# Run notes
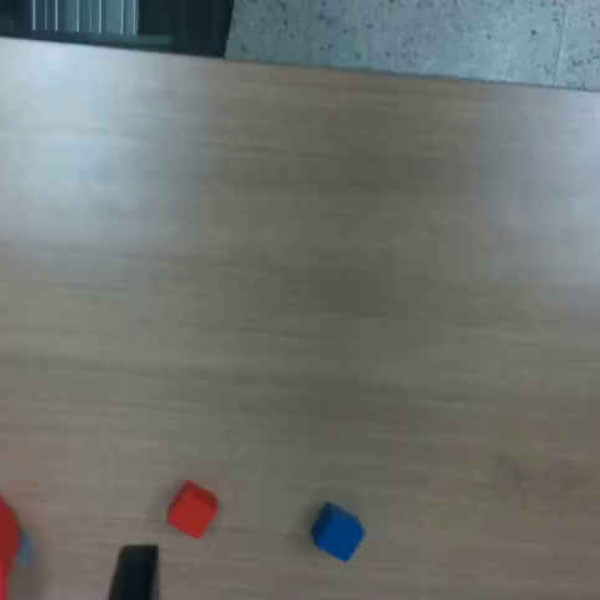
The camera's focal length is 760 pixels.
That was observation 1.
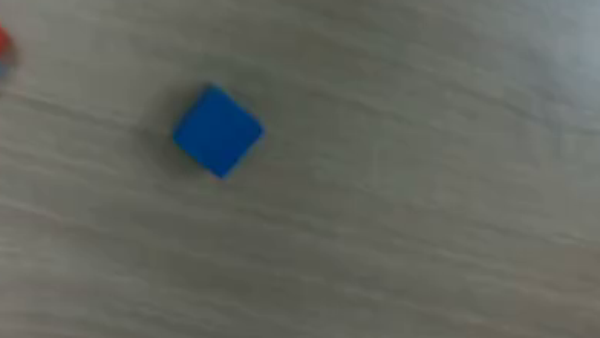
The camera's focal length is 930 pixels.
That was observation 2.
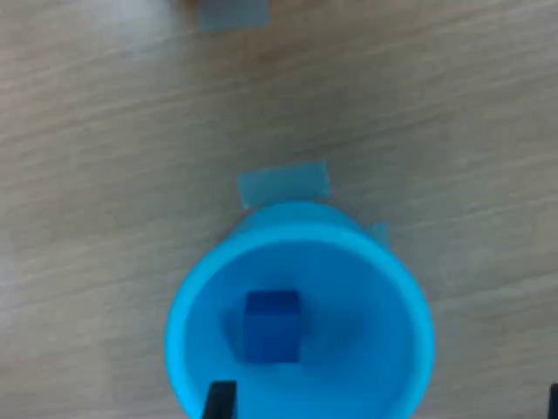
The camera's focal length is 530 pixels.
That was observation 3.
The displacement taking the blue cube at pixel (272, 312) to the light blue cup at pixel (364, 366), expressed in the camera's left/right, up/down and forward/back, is 0.043 m right, 0.026 m down and 0.004 m forward.
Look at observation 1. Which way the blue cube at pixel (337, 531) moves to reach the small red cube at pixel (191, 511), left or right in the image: left.
